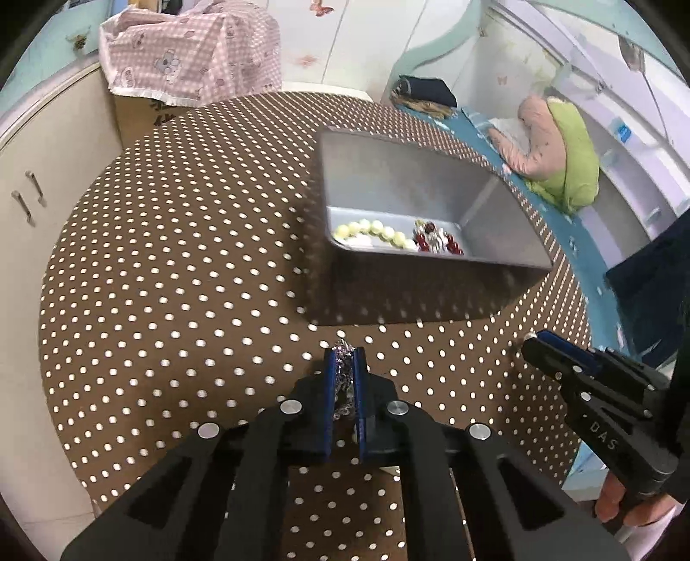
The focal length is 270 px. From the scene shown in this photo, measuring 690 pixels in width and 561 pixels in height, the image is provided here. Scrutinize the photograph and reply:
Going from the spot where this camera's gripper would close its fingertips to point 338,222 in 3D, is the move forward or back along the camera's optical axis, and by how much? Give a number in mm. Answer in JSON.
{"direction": "forward", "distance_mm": 59}

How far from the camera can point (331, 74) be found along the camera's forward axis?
46.31 inches

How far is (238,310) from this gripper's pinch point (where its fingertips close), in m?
0.07

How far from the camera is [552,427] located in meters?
0.15

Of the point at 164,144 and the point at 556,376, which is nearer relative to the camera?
the point at 556,376

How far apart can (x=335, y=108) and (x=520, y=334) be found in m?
0.35

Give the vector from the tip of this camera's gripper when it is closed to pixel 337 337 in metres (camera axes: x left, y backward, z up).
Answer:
(0.005, -0.019, 0.008)

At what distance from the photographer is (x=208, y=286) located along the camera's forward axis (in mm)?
144

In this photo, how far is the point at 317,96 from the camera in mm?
323

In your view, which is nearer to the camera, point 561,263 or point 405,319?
point 405,319

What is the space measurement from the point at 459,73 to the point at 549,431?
6.145ft

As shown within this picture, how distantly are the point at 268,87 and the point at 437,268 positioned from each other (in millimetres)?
1316

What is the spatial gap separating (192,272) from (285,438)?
12.4 cm

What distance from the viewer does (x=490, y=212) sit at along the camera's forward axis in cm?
18.6

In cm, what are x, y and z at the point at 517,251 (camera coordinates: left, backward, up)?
(-12.2, -16.1, 2.7)

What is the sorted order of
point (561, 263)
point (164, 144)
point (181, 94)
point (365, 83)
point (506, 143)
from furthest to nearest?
point (365, 83)
point (506, 143)
point (181, 94)
point (561, 263)
point (164, 144)

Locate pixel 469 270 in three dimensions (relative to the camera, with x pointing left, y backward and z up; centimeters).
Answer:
(-5.7, -11.5, 0.9)

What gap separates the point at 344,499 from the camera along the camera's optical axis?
4.09 inches

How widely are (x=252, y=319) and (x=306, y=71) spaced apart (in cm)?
160.8

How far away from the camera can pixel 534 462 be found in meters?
0.13

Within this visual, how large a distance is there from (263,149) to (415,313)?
204 mm

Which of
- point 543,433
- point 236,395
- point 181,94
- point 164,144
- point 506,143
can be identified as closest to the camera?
point 236,395

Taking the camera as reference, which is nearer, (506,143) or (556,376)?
(556,376)

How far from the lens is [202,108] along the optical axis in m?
0.25

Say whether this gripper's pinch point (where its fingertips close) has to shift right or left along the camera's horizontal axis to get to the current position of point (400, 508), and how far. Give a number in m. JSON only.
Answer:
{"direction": "right", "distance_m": 0.029}

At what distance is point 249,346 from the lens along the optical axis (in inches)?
5.27

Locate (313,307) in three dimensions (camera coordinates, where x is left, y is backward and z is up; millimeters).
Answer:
(17, -136, -9)
